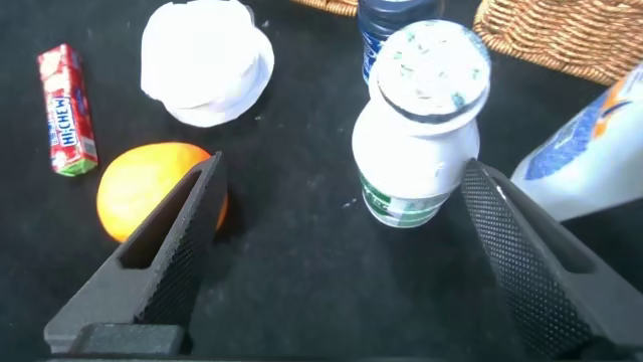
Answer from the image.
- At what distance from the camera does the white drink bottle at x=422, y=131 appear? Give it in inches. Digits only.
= 3.4
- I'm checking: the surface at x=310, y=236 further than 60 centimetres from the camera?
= no
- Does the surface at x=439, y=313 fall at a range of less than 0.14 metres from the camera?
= no
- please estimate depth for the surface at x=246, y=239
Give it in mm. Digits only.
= 232
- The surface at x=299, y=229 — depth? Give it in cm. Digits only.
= 22.7
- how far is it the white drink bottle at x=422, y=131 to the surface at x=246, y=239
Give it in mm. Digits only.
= 174
